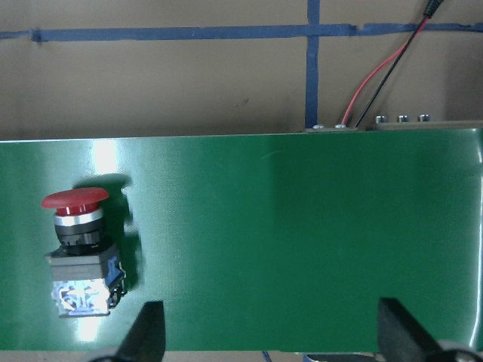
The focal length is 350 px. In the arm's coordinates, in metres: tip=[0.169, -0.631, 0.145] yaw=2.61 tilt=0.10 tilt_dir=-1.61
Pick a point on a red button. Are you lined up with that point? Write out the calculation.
Red button: pixel (76, 201)
Spot straight below the gripper: (266, 262)
Offset right in the image ≈ -0.119 m
Offset up in the image ≈ 0.046 m
Image right, in the arm's axes = (cos(yaw), sin(yaw)) = (cos(2.61), sin(2.61)) = (-0.862, 0.507)
Image up, in the arm's axes = (-sin(yaw), cos(yaw)) = (-0.507, -0.862)
Move = offset right × image right + offset up × image up = -0.119 × (-0.862, 0.507) + 0.046 × (-0.507, -0.862) = (0.079, -0.100) m
New position = tip + move = (0.169, -0.631) + (0.079, -0.100) = (0.248, -0.731) m
Length of the move = √(0.079² + (-0.100)²) = 0.127 m
Lined up (within 0.02 m)? 0.127 ≥ 0.02, so no
